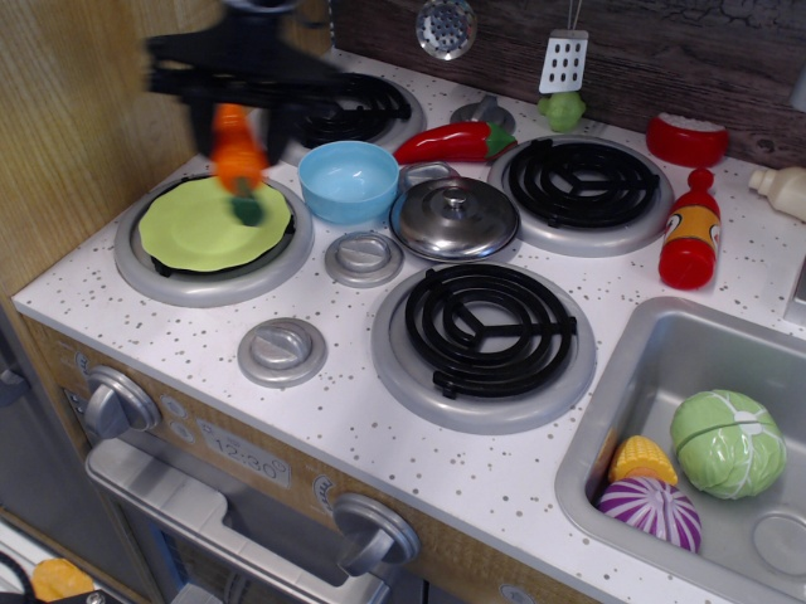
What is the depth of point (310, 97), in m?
0.426
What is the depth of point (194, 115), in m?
0.411
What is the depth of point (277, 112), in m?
0.416
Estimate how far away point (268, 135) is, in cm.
44.0
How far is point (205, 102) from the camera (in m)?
0.405
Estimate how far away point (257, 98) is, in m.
0.419
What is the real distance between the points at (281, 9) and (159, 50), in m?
0.072
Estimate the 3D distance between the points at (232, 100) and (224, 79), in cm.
1.1
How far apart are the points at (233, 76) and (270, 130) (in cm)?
4.6
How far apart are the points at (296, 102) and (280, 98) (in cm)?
1.0
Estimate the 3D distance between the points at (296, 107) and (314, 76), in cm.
1.9
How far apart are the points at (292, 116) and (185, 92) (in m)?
0.057
